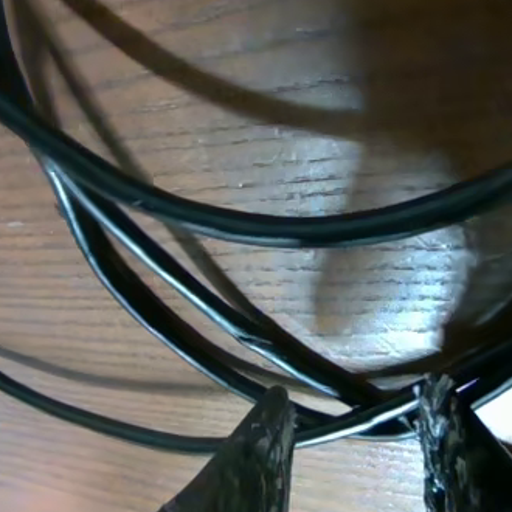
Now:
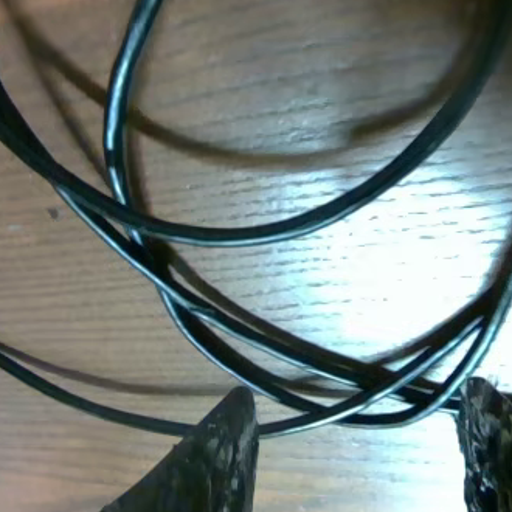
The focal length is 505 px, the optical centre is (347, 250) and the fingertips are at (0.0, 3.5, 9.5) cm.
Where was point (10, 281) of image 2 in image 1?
[15, 288]
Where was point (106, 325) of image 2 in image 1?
[125, 344]
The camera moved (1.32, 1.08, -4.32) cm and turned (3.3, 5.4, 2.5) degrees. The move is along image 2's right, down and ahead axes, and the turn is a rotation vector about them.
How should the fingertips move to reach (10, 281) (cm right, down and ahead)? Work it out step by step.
Same point in image 1: (15, 288)
Lens distortion: small
With the camera's turn undone = (15, 288) rotated by (-3.3, -5.4, -2.5) degrees = (-58, 338)
Disparity in x = -58 − 10 = -68 px
Pixels from centre = -58 − 347 = -405 px
Depth = (focal length × move right − pixels from centre × move ahead) ÷ disparity = (505 × 1.32 − (-405) × (-4.32)) ÷ (-68) = (666.6 − 1749.6) ÷ (-68) = -1083 ÷ (-68) = 15.9 cm
Right of the camera = (x − centre x) × depth ÷ focal length = (10 − 347) × 15.9 ÷ 505 = -10.6 cm
Down from the camera = (y − centre y) × depth ÷ focal length = (281 − 250) × 15.9 ÷ 505 = 1.0 cm
Offset = (right, down, depth) − fingertips = (-10.6, 1.0, 15.9) − (0.0, 3.5, 9.5) = (-10.6, -2.5, 6.4) cm
Between the fingers? no
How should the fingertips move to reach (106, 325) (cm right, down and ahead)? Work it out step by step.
Same point in image 1: (125, 344)
Lens distortion: small
With the camera's turn undone = (125, 344) rotated by (-3.3, -5.4, -2.5) degrees = (67, 391)
Disparity in y = 391 − 325 = 66 px
Pixels from centre = 391 − 250 = 141 px
Depth = (focal length × move down − pixels from centre × move ahead) ÷ disparity = (505 × 1.08 − 141 × (-4.32)) ÷ 66 = (545.4 − (-609.12)) ÷ 66 = 1154.52 ÷ 66 = 17.5 cm
Right of the camera = (x − centre x) × depth ÷ focal length = (106 − 347) × 17.5 ÷ 505 = -8.4 cm
Down from the camera = (y − centre y) × depth ÷ focal length = (325 − 250) × 17.5 ÷ 505 = 2.6 cm
Offset = (right, down, depth) − fingertips = (-8.4, 2.6, 17.5) − (0.0, 3.5, 9.5) = (-8.4, -0.9, 8.0) cm
Between the fingers? no
